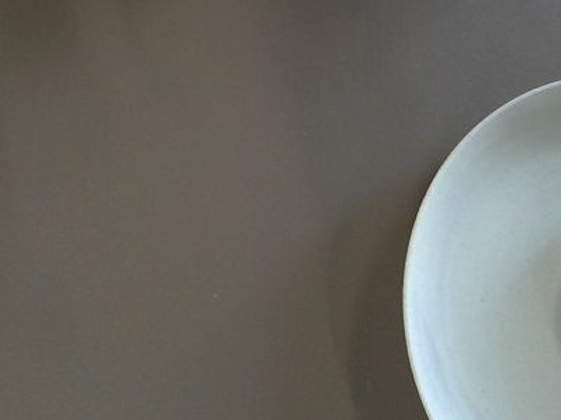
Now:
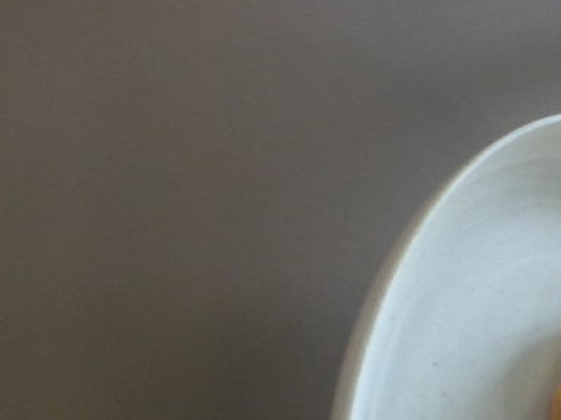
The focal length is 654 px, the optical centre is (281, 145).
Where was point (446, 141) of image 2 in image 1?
out of view
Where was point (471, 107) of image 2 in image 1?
out of view
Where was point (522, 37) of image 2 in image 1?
out of view
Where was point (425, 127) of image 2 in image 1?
out of view
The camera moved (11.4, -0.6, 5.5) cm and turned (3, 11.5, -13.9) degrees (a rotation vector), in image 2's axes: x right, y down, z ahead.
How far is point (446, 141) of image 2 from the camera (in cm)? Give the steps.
Same point in image 1: out of view, so can't triangulate
Depth by eye ~ 26.2 cm
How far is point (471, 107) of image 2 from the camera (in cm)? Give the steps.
Same point in image 1: out of view, so can't triangulate
Depth by eye ~ 27.0 cm
